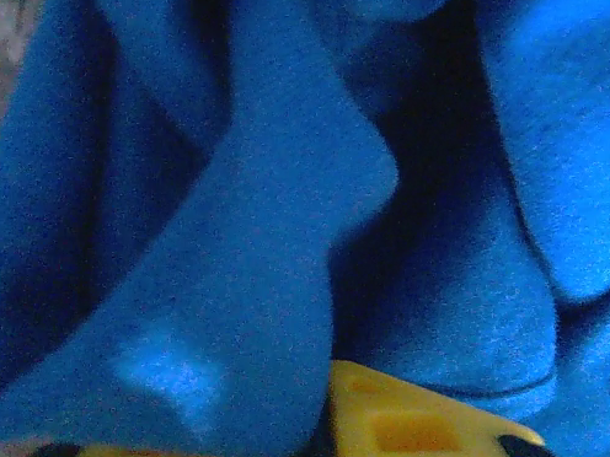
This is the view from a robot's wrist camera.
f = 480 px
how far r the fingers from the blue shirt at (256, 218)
0.054 metres

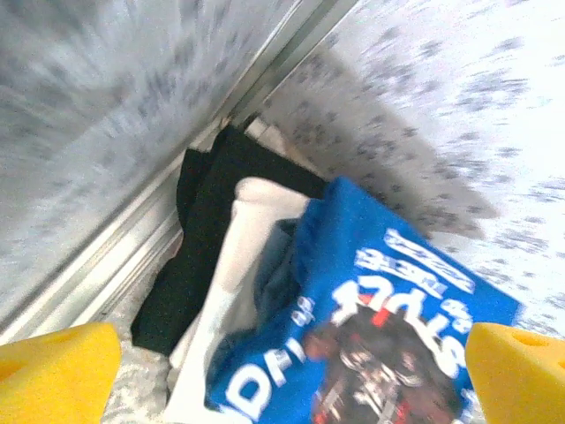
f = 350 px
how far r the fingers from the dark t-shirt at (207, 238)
0.234 metres

